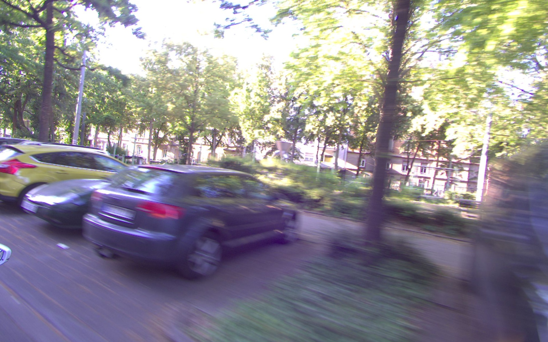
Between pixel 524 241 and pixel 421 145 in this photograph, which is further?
pixel 421 145

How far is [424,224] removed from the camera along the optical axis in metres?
8.71

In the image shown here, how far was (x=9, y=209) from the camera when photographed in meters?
6.21

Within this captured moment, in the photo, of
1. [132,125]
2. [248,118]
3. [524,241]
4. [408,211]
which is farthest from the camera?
[132,125]

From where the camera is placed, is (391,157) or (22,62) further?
(22,62)

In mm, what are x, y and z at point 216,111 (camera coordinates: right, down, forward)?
(-4041, -4422, 19289)

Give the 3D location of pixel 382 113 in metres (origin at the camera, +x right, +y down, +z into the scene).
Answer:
(1.60, -0.93, 4.19)

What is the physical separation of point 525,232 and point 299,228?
5.05 meters

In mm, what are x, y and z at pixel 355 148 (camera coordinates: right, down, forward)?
(12410, -4527, 43647)

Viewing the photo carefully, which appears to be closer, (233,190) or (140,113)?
(233,190)

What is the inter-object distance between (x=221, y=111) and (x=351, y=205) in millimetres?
11938

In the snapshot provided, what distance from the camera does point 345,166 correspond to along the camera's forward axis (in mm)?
50585

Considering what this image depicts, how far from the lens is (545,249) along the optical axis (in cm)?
141

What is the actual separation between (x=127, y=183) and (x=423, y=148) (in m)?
40.9

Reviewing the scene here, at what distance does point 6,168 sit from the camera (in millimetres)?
5704

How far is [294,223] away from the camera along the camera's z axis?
599cm

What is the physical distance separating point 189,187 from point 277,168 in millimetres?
8835

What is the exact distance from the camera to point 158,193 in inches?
134

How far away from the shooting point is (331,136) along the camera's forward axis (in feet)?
124

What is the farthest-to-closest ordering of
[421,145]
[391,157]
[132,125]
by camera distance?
[132,125] > [421,145] > [391,157]

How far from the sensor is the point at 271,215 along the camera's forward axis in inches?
196

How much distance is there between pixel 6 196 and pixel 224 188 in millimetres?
4726

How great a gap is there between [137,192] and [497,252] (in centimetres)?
353
